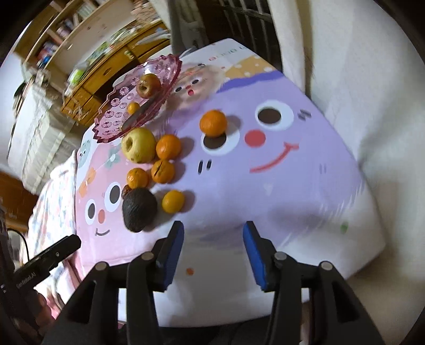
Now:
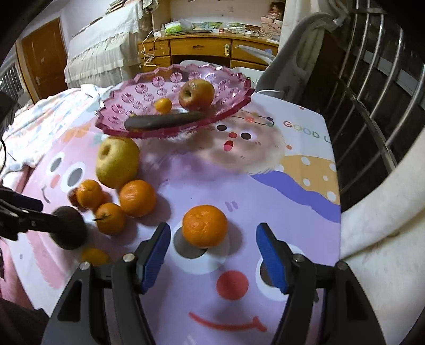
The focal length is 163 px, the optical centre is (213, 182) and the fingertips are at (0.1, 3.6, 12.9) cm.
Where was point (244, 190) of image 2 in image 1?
[218, 100]
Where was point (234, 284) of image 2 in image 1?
[255, 137]
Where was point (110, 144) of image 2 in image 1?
[129, 136]
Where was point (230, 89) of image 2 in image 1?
[164, 68]
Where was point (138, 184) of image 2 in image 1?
[163, 138]
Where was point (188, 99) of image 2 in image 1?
[147, 90]
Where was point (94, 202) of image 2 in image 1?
[144, 180]
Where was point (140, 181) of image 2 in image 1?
[163, 137]
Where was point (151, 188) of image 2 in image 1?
[171, 134]
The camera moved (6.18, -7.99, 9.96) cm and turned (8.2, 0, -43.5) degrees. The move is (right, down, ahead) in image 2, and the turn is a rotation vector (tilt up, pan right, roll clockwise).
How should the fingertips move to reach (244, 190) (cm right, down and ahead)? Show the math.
In image 1: (218, 100)
Lens distortion: too large to triangulate
Depth ≈ 20.5 cm
Right of the camera = (x - centre x) * depth / focal length = (244 - 213) * 20.5 / 163 = 3.9 cm
Down from the camera = (y - centre y) * depth / focal length = (190 - 182) * 20.5 / 163 = 1.0 cm
Offset = (right, down, depth) - fingertips = (3.9, 1.0, 20.5) - (0.1, 3.6, 12.9) = (3.8, -2.6, 7.6) cm
Between the fingers? no
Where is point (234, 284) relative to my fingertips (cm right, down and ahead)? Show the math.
In image 1: (255, 137)
Lens distortion: too large to triangulate
Depth ≈ 14.3 cm
Right of the camera ≈ 2.1 cm
Down from the camera ≈ 10.5 cm
Offset = (right, down, depth) - fingertips = (2.1, 10.5, 14.3) - (0.1, 3.6, 12.9) = (2.0, 6.9, 1.4) cm
Between the fingers? no
